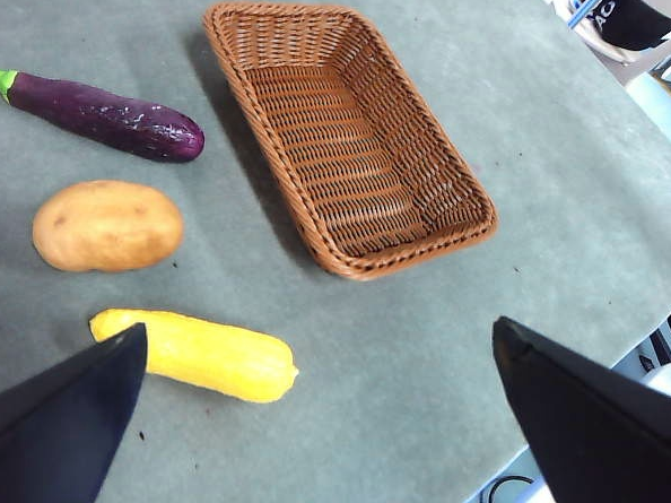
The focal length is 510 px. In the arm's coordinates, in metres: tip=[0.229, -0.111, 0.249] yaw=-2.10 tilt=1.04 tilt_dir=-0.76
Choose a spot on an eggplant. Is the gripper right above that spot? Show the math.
Eggplant: pixel (149, 130)
Where the gripper would land: (183, 497)
Gap right in the image: about -0.072 m
Gap up in the image: about 0.248 m
Image right, in the arm's axes = (cos(yaw), sin(yaw)) = (cos(-2.10), sin(-2.10)) = (-0.505, -0.863)
Image up, in the arm's axes = (-sin(yaw), cos(yaw)) = (0.863, -0.505)
Move = gap right * image right + gap up * image up = -0.072 * (-0.505, -0.863) + 0.248 * (0.863, -0.505) = (0.250, -0.063) m
New position = tip + move = (0.229, -0.111) + (0.250, -0.063) = (0.479, -0.174) m
Distance to move = sqrt(0.250^2 + (-0.063)^2) = 0.258 m
Lined up (within 0.02 m)? 0.258 >= 0.02, so no
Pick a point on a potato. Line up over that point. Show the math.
Potato: pixel (99, 225)
Where the gripper would land: (183, 497)
Gap right in the image: about -0.084 m
Gap up in the image: about 0.142 m
Image right, in the arm's axes = (cos(yaw), sin(yaw)) = (cos(-2.10), sin(-2.10)) = (-0.505, -0.863)
Image up, in the arm's axes = (-sin(yaw), cos(yaw)) = (0.863, -0.505)
Move = gap right * image right + gap up * image up = -0.084 * (-0.505, -0.863) + 0.142 * (0.863, -0.505) = (0.165, 0.001) m
New position = tip + move = (0.229, -0.111) + (0.165, 0.001) = (0.394, -0.110) m
Distance to move = sqrt(0.165^2 + 0.001^2) = 0.165 m
Already lined up (within 0.02 m)? 0.165 >= 0.02, so no
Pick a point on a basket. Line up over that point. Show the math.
Basket: pixel (383, 197)
Where the gripper would land: (183, 497)
Gap right in the image: about 0.149 m
Gap up in the image: about 0.272 m
Image right, in the arm's axes = (cos(yaw), sin(yaw)) = (cos(-2.10), sin(-2.10)) = (-0.505, -0.863)
Image up, in the arm's axes = (-sin(yaw), cos(yaw)) = (0.863, -0.505)
Move = gap right * image right + gap up * image up = 0.149 * (-0.505, -0.863) + 0.272 * (0.863, -0.505) = (0.159, -0.266) m
New position = tip + move = (0.229, -0.111) + (0.159, -0.266) = (0.388, -0.377) m
Distance to move = sqrt(0.159^2 + (-0.266)^2) = 0.310 m
Already lined up (within 0.02 m)? 0.310 >= 0.02, so no
